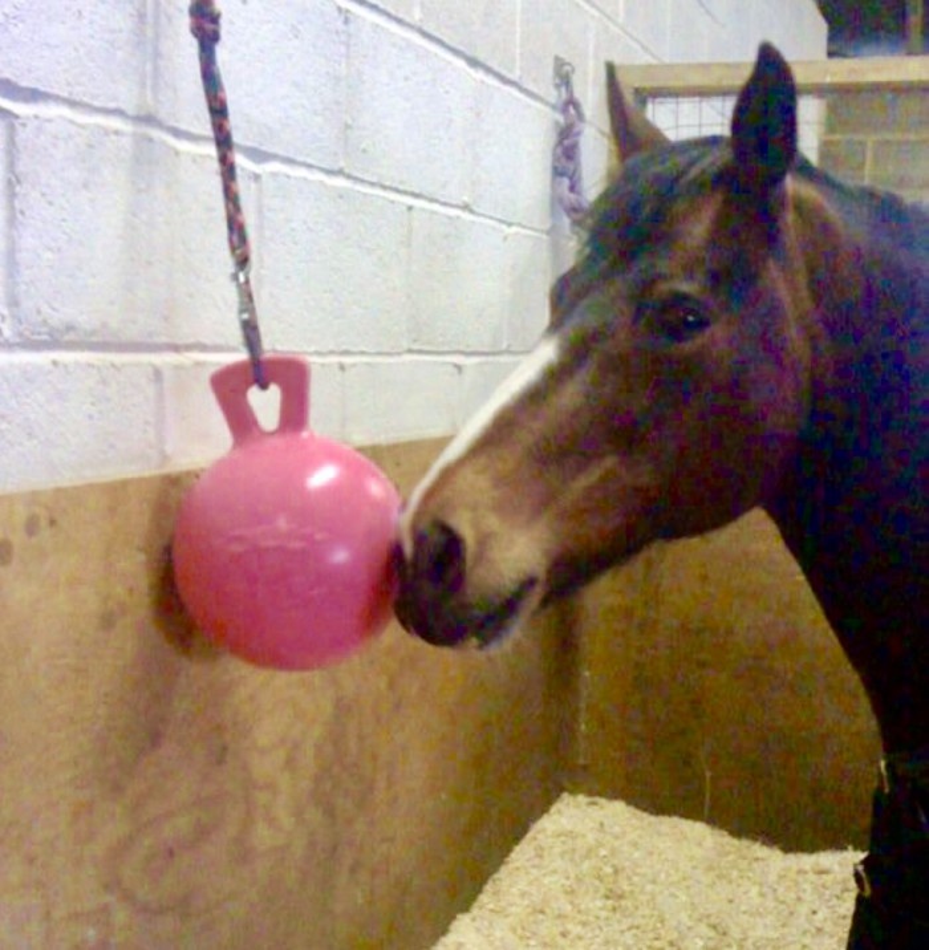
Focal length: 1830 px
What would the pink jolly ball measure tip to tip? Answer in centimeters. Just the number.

32

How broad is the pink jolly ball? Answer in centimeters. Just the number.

23

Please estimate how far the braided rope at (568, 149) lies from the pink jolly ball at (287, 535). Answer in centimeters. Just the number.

162

